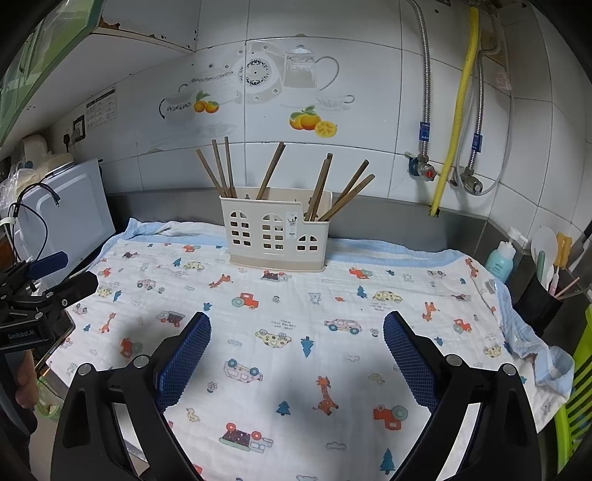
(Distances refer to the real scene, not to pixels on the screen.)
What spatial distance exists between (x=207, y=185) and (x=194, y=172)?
1.99 inches

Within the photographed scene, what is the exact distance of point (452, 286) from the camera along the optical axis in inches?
15.59

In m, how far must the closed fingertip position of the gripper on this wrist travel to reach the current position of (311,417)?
0.17

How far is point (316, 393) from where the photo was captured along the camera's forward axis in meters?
0.24

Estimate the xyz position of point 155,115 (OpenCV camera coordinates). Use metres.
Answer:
(-0.356, -0.347, 0.420)

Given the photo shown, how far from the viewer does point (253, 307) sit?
358 mm

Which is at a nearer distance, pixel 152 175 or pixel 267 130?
pixel 267 130

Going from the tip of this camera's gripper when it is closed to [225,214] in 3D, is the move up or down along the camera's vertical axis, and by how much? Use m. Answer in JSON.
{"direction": "up", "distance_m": 0.104}

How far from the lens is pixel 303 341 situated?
0.30m

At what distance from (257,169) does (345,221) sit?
9.14 inches

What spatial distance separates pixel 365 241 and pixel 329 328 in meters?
0.26

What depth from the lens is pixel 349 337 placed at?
12.24 inches

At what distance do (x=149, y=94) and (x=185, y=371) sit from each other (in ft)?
2.09

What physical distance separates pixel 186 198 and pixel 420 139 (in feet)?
1.83

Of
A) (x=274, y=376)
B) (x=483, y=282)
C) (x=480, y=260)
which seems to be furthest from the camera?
(x=480, y=260)

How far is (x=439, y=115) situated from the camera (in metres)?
0.36

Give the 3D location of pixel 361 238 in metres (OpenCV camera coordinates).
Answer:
(0.156, -0.032, 0.525)

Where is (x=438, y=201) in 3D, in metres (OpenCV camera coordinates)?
(0.338, -0.120, 0.453)

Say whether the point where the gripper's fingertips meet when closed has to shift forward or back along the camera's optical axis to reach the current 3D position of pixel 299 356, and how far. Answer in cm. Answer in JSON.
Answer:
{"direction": "forward", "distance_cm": 15.4}

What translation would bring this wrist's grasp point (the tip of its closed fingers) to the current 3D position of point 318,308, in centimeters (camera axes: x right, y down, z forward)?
(3.7, 5.5, 23.0)

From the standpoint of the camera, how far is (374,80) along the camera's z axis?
1.145 ft

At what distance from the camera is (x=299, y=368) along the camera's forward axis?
26.8 cm

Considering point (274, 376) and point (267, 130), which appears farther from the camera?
point (267, 130)

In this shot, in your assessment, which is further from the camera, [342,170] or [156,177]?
[156,177]

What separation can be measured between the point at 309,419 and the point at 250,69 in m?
0.61

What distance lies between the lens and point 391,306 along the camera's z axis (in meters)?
0.36

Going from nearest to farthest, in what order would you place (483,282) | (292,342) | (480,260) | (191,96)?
(292,342) < (483,282) < (191,96) < (480,260)
